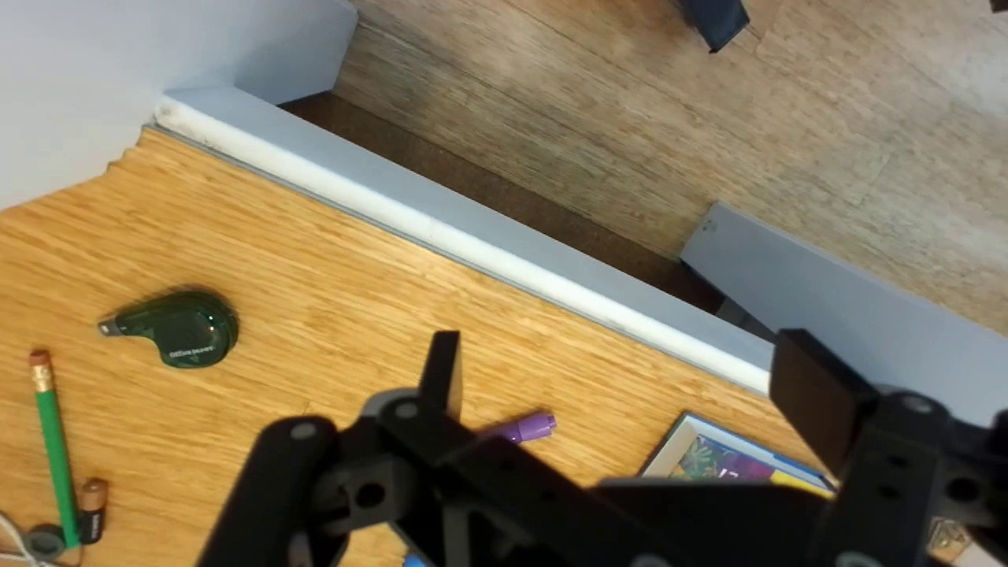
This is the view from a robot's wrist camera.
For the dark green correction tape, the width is 4.7 cm.
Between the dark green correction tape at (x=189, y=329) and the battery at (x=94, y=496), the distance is 16.4 cm.
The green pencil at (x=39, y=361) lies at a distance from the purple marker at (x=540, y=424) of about 33.5 cm.
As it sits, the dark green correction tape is 2.3 cm tall.
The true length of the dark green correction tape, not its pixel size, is 8.8 cm.
